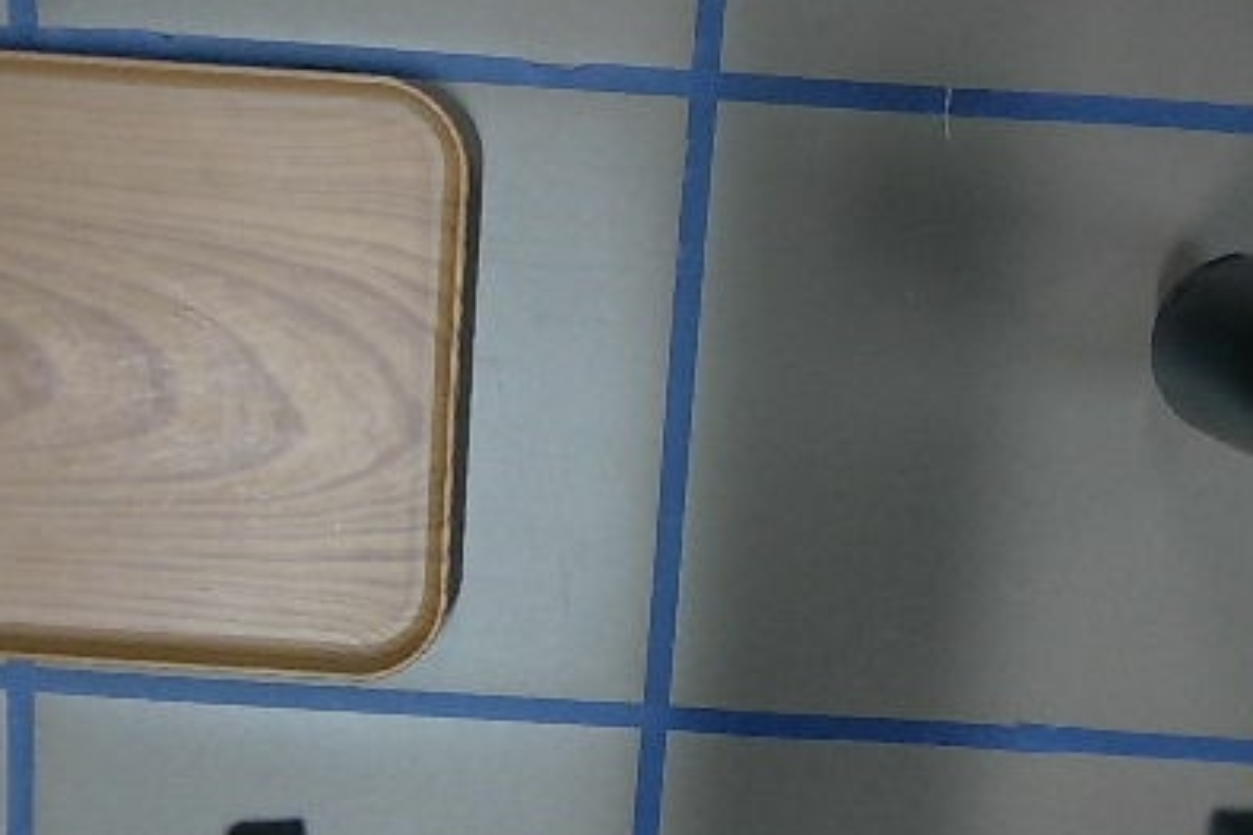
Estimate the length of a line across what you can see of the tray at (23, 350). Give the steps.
True size ~ 22.1 cm
Opposite edges: (11, 651), (48, 58)
Size in the image = sqrt((48 - 11)**2 + (651 - 58)**2) = 594 px
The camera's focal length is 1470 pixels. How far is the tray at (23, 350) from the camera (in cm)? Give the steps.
Distance from the camera = focal length * true size / size in the image = 1470 * 22.1 / 594 = 54.7 cm
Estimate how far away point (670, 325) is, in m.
0.54
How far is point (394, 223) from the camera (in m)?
0.53
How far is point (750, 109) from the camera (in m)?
0.53
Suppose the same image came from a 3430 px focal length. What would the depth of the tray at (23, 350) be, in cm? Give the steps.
Distance from the camera = focal length * true size / size in the image = 3430 * 22.1 / 594 = 127.6 cm
